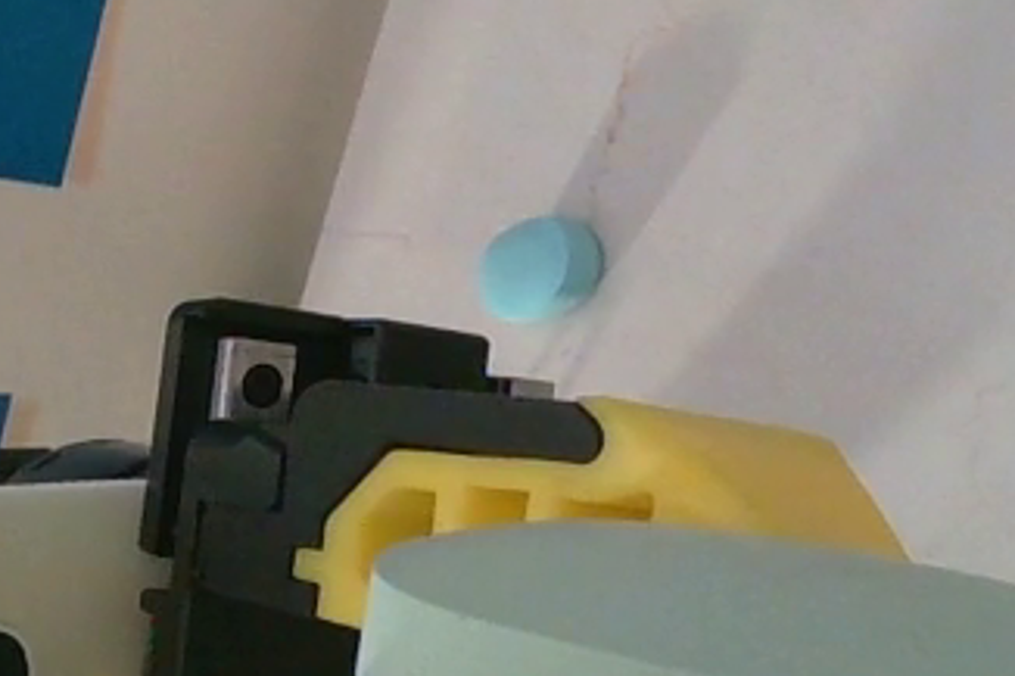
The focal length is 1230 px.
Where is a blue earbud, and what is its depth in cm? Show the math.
Pixel: (540, 260)
Edge pixels: (481, 269), (602, 269)
Span in the image = 602 − 481 = 121 px
Real span ≈ 5.6 cm
Distance = focal length × real span ÷ span in the image = 1230 × 5.6 ÷ 121 = 56.9 cm
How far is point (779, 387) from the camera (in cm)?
45.9
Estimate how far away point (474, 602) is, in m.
0.076
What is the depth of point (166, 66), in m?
0.669
